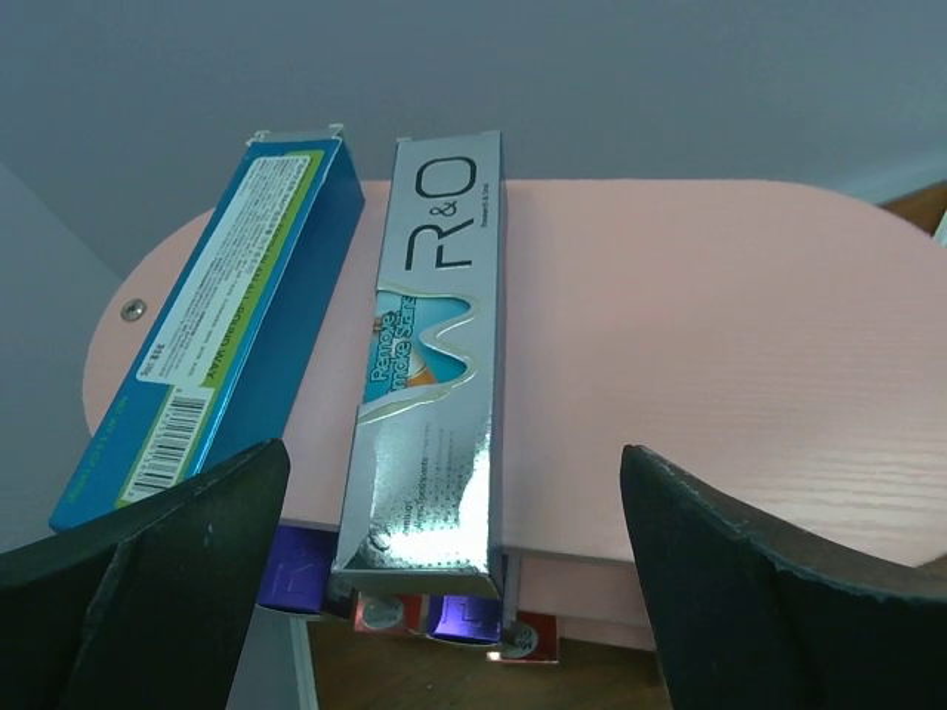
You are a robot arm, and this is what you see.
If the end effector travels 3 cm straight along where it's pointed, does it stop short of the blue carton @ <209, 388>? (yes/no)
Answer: yes
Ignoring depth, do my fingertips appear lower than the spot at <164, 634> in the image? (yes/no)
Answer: no
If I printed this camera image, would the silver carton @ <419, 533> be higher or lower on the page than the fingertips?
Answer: lower
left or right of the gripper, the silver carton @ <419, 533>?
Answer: left
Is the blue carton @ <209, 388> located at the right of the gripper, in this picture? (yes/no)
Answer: no
